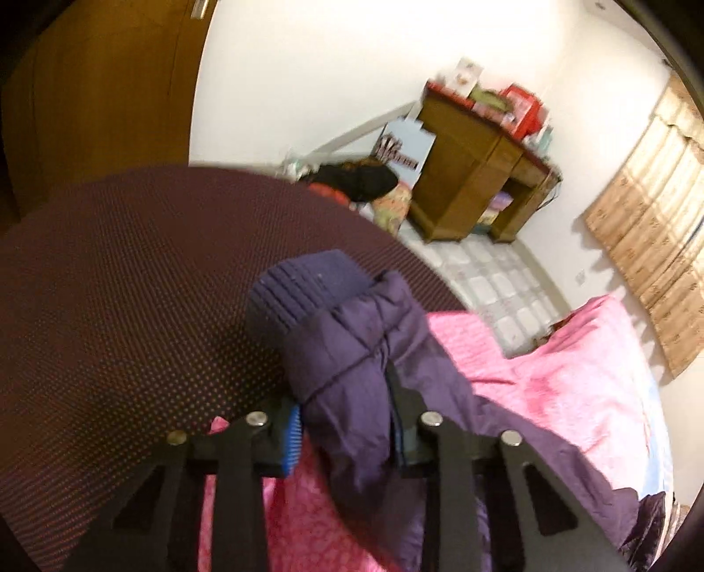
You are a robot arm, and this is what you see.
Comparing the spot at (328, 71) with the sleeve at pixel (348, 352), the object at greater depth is the spot at (328, 71).
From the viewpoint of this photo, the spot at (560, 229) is 146.8 cm away.
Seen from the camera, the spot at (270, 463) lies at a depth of 6.4 cm.
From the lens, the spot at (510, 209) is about 150.7 cm away.
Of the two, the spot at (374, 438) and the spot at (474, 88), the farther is the spot at (474, 88).
